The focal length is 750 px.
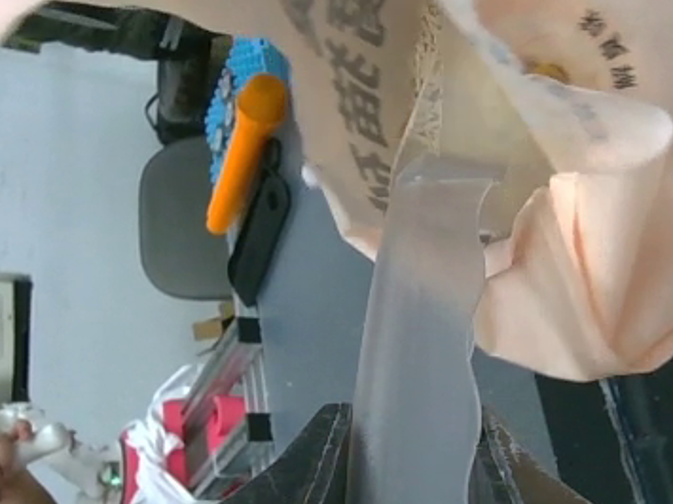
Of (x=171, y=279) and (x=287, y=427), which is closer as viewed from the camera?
(x=287, y=427)

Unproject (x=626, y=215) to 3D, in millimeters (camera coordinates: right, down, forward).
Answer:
(60, -8, 150)

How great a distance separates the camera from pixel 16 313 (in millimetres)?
2279

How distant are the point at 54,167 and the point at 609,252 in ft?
8.588

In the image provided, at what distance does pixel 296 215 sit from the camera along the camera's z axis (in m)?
0.731

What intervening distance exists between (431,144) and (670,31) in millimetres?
60

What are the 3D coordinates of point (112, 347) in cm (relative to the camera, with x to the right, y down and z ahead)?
(-68.0, 29.7, 234.8)

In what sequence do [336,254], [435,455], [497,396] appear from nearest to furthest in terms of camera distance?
1. [435,455]
2. [497,396]
3. [336,254]

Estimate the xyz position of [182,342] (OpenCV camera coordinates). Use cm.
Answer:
(-48.8, 29.2, 244.4)

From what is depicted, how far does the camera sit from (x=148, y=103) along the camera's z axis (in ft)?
9.217

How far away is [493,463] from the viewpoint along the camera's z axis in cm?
10.4

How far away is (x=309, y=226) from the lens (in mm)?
698

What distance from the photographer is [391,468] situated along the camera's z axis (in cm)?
11.6

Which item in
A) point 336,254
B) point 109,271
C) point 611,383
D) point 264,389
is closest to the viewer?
point 611,383

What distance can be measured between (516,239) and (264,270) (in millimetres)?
642

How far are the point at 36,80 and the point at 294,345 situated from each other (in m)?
2.332

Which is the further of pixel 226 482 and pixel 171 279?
pixel 171 279

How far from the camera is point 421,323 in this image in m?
0.135

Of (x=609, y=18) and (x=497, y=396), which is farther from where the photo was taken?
(x=497, y=396)

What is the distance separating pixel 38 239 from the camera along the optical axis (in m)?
2.422

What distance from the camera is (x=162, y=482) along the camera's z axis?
919mm

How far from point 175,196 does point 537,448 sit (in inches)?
47.58
